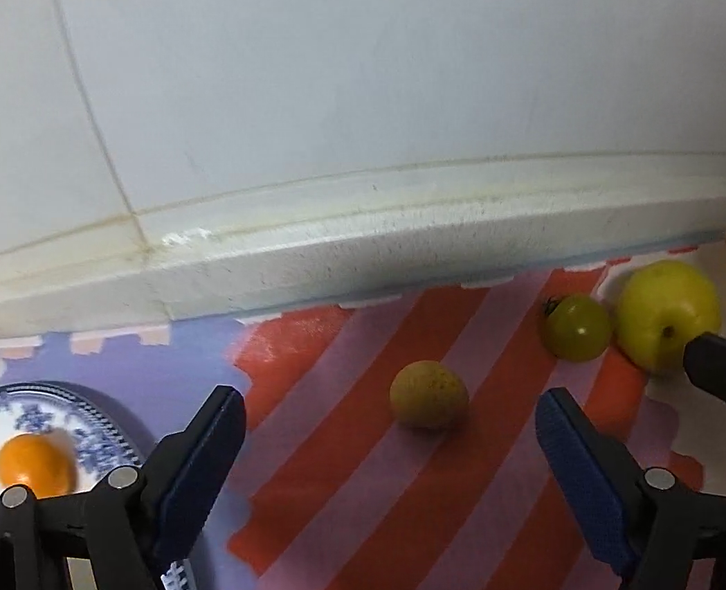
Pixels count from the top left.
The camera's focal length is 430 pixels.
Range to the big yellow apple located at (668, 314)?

About 5.0in.

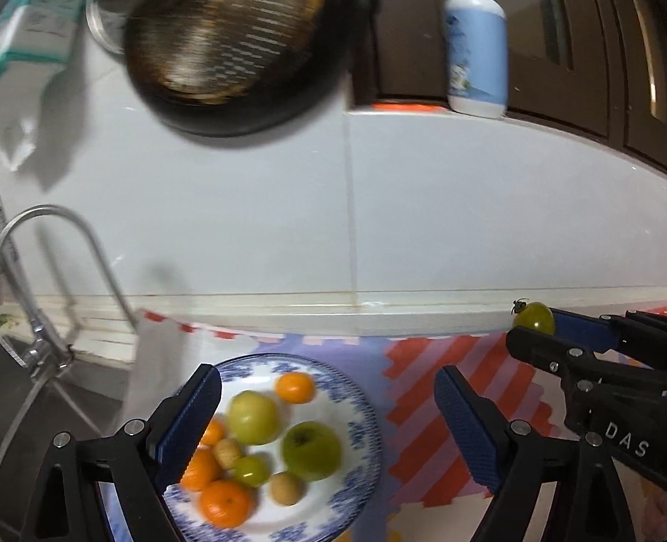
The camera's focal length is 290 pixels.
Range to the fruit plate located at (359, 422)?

About 8.9in.

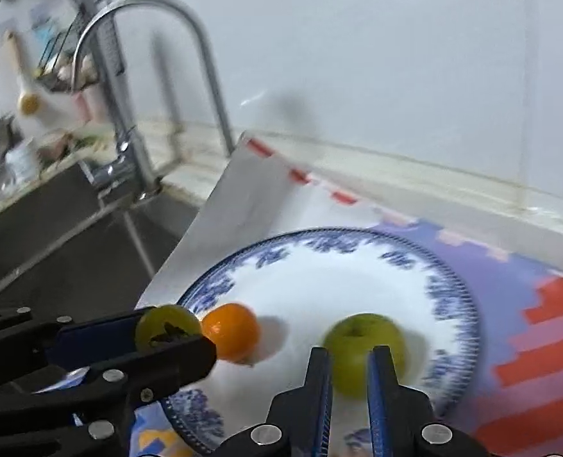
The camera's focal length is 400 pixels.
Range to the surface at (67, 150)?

About 35.9in.

